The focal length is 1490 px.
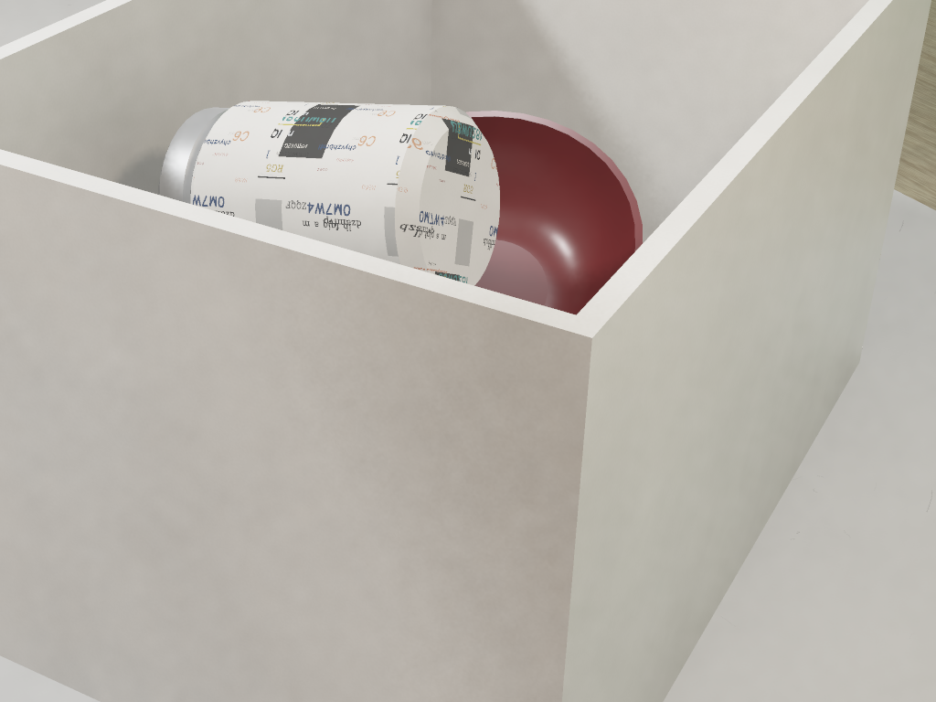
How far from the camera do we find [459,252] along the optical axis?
535mm

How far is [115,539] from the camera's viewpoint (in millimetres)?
507

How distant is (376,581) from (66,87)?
227 millimetres

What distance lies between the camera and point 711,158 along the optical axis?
75.1 centimetres

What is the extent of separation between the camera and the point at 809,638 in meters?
0.600

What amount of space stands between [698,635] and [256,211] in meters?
0.243

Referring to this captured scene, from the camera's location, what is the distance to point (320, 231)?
20.45 inches

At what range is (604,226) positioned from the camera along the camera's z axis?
0.613 metres

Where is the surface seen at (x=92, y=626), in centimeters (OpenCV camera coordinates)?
(-13.6, 10.0, 53.9)

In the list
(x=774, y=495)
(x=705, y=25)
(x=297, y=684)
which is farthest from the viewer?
(x=705, y=25)

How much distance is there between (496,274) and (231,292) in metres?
0.219

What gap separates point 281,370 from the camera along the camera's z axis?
0.430 meters

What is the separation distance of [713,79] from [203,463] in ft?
1.225

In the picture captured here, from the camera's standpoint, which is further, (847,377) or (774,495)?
(847,377)

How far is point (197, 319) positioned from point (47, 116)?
152 mm

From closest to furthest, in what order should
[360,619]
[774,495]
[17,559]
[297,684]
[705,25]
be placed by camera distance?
[360,619] → [297,684] → [17,559] → [774,495] → [705,25]

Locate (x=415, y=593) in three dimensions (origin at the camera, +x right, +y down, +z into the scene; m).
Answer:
(-0.016, 0.073, 0.448)

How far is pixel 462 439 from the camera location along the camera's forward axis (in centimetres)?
40.9

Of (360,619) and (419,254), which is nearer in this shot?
(360,619)

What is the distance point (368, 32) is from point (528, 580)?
15.34 inches

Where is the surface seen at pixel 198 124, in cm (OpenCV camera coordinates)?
(-10.1, -8.5, 55.8)

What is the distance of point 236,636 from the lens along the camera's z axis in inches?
19.71
